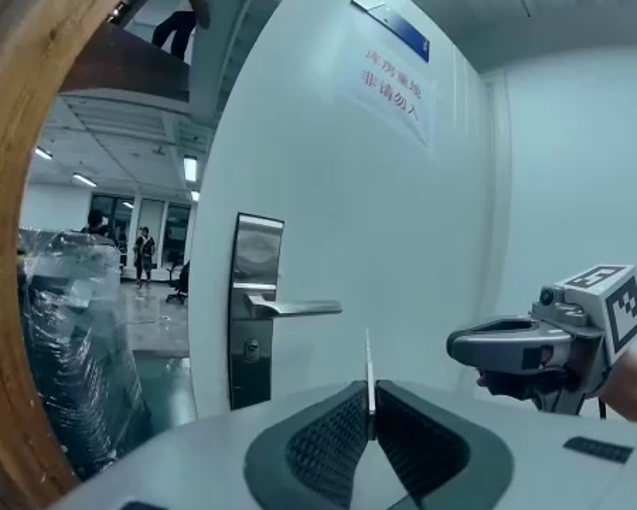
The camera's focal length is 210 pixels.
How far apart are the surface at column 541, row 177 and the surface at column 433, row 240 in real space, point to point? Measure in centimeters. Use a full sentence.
The segment joining the surface at column 541, row 177 and the surface at column 433, row 240 has a length of 56.7 cm.
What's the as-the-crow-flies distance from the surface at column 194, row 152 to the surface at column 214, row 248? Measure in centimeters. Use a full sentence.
The real-world distance between the surface at column 194, row 152 and the surface at column 214, row 248 is approximately 338.3 cm.
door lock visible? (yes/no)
Yes
